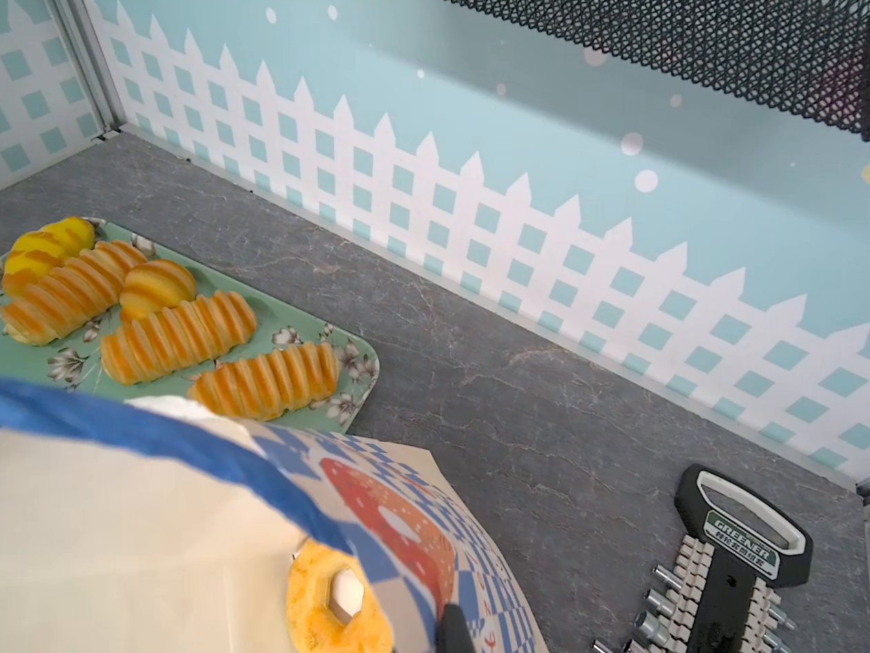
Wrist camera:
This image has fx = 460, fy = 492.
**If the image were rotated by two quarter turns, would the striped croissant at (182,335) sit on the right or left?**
right

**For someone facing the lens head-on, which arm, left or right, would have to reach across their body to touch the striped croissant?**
left

